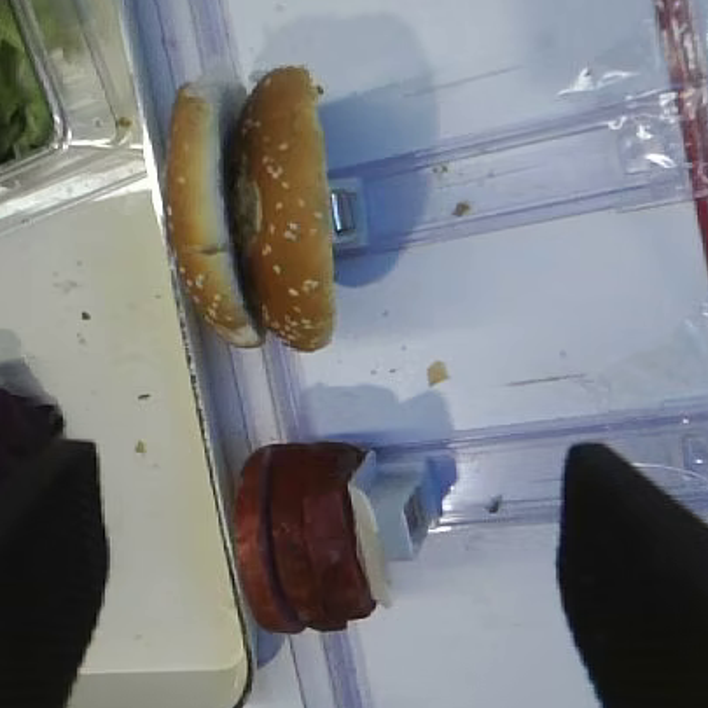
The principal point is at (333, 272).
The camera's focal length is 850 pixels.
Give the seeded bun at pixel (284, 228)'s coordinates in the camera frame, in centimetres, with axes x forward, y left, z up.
(24.4, 1.4, 1.3)
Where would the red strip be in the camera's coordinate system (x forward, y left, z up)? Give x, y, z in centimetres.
(28.7, -11.7, 7.6)
